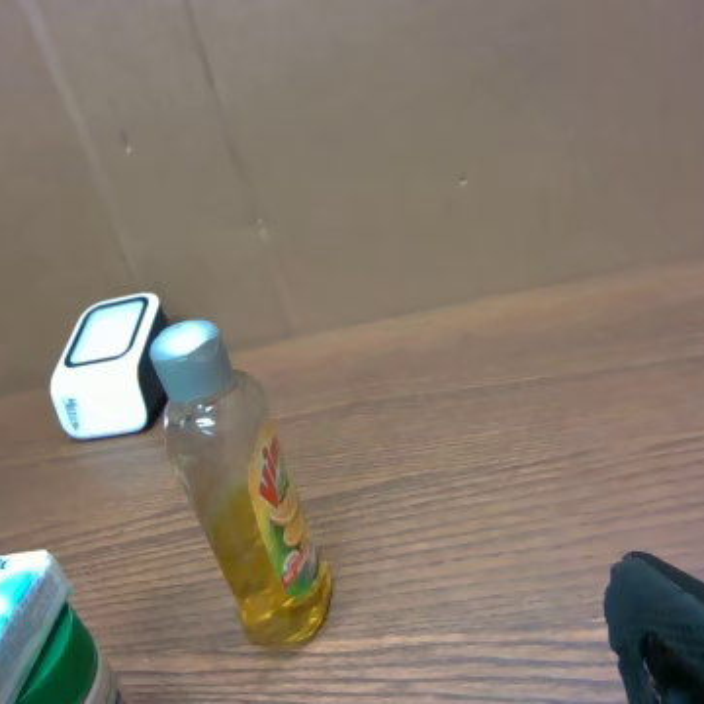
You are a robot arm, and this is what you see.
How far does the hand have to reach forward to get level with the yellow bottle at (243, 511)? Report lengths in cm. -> 15.9
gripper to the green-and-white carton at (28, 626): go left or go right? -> left
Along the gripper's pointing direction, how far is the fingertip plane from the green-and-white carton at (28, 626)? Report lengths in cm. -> 9.7
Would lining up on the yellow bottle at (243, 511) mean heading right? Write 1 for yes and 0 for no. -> 0
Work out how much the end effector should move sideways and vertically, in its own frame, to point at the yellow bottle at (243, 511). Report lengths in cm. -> 2.9 to the left; 11.5 down
